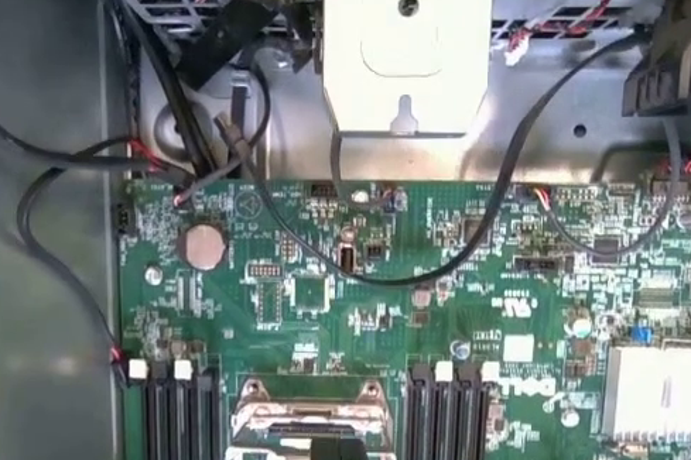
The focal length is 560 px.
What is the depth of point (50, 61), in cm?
19.7
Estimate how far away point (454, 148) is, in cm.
25.9
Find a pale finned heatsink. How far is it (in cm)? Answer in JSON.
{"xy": [660, 390], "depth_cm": 24.8}
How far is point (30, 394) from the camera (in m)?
0.188
